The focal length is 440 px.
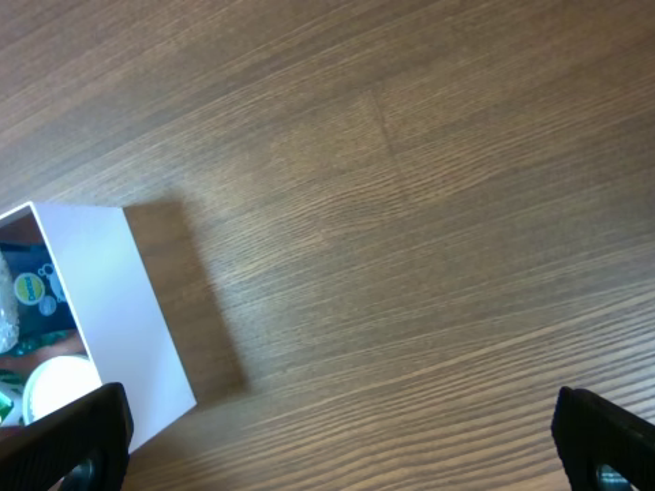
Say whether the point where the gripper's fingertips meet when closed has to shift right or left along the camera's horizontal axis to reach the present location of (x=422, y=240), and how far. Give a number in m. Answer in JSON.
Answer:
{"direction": "right", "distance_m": 0.069}

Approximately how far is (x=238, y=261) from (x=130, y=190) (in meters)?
0.12

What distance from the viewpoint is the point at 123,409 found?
9.4cm

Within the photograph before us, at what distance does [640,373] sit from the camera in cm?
30.9

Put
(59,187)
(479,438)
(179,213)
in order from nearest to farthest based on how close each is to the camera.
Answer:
(479,438), (179,213), (59,187)

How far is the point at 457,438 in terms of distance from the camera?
0.34 m

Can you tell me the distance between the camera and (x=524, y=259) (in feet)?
1.07

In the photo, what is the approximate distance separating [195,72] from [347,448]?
34.2cm

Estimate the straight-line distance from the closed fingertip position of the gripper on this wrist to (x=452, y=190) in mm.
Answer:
271

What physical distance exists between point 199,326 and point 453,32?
32.0cm

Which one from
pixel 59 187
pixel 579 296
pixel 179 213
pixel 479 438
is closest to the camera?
pixel 579 296

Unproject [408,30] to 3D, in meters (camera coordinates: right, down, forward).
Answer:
(0.064, -0.168, 0.342)

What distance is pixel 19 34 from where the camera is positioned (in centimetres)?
42.8

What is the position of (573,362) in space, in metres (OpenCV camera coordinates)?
(0.185, 0.088, 0.321)

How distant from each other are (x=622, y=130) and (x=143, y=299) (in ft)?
1.31

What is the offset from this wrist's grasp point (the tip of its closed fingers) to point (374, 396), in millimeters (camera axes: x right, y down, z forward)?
(33, 88, 263)

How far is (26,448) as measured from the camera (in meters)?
0.07

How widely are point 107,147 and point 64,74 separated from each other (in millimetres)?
82

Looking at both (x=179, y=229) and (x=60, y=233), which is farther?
(x=179, y=229)

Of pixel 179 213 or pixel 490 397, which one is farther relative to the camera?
pixel 179 213

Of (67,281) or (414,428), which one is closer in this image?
(67,281)

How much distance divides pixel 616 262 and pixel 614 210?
0.04m

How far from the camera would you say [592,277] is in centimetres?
31.5

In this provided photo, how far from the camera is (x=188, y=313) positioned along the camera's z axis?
0.40 m

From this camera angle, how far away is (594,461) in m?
0.08

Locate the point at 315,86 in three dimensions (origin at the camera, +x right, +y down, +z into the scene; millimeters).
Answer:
(-9, -130, 361)

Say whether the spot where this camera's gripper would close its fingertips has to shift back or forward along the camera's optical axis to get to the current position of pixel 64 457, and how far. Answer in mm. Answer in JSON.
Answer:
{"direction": "back", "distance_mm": 20}
